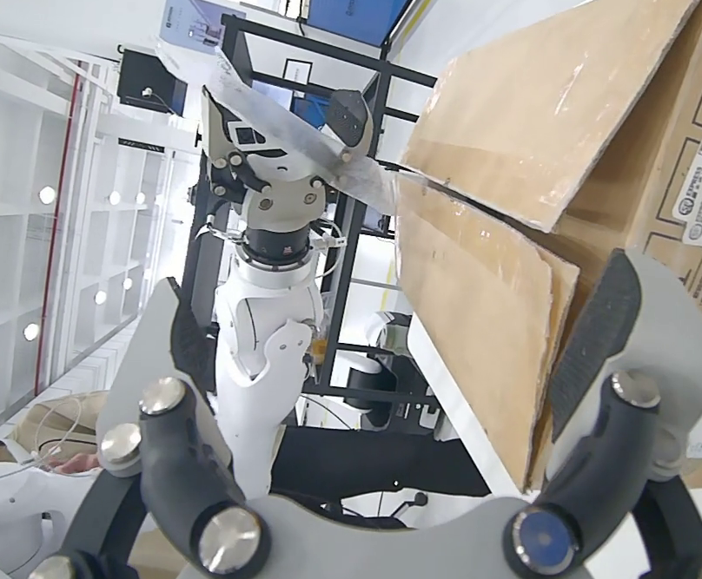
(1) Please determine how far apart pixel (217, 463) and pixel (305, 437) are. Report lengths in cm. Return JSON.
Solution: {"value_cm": 97.7}
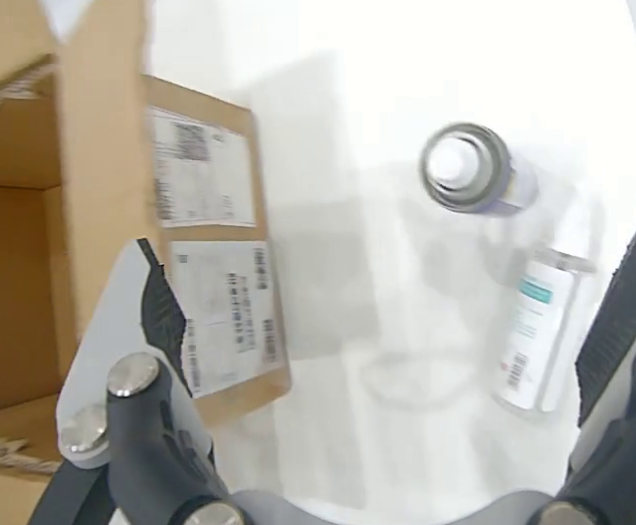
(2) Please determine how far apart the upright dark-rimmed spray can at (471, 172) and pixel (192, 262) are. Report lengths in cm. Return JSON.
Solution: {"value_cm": 19.2}
